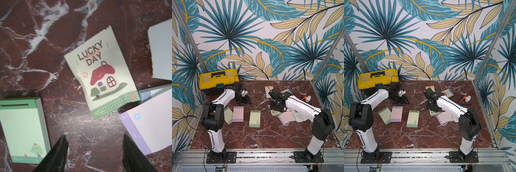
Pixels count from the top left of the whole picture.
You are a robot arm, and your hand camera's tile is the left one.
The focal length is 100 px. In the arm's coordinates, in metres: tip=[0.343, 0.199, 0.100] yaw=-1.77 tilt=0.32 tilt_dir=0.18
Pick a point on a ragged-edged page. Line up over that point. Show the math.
Ragged-edged page: at (101, 77)
Where the gripper would land: (100, 106)
Gap right in the image ≈ 0.001 m
Gap up in the image ≈ 0.049 m
Image right, in the arm's axes = (cos(yaw), sin(yaw)) = (cos(-1.77), sin(-1.77)) = (-0.198, -0.980)
Image up, in the arm's axes = (-sin(yaw), cos(yaw)) = (0.980, -0.198)
Move = gap right * image right + gap up * image up = 0.001 * (-0.198, -0.980) + 0.049 * (0.980, -0.198) = (0.048, -0.011) m
New position = tip + move = (0.343, 0.199) + (0.048, -0.011) = (0.391, 0.188) m
Length of the move = sqrt(0.048^2 + (-0.011)^2) = 0.049 m
Already lined up (within 0.02 m)? 0.049 >= 0.02, so no
